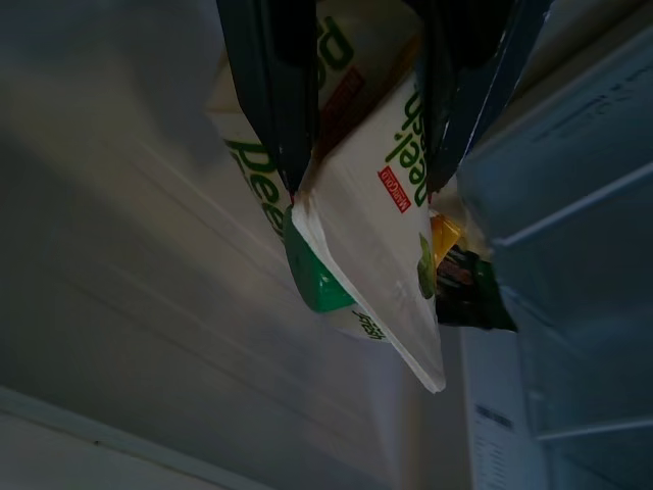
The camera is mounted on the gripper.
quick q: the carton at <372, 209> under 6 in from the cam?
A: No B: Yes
B
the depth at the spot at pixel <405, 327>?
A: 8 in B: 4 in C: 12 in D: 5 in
B
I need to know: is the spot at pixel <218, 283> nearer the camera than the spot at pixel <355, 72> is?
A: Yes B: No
B
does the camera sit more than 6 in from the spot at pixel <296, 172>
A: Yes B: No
B
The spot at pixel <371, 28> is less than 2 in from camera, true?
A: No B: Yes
A
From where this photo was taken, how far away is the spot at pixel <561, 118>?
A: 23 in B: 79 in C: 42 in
A
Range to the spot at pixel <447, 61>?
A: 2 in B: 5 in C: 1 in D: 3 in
D
